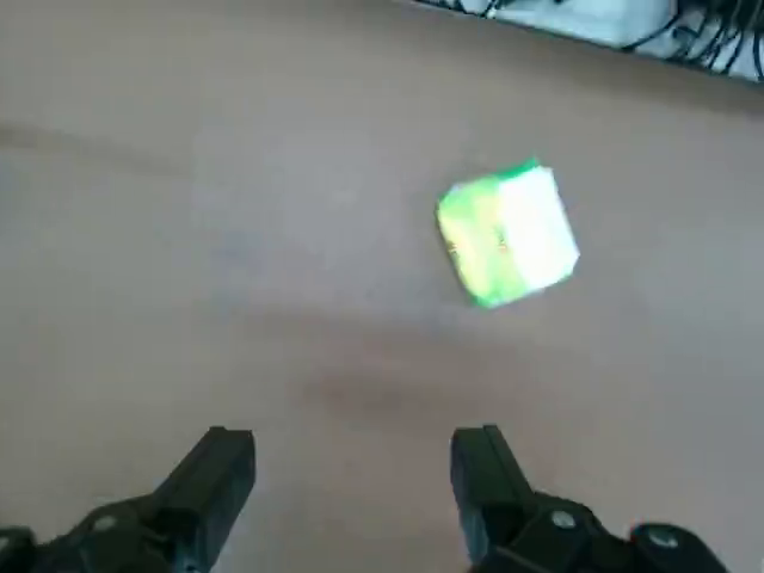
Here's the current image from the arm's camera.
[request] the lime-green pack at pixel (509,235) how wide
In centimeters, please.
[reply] approximately 12.9 cm
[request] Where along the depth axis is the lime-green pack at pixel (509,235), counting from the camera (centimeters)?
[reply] approximately 45.3 cm
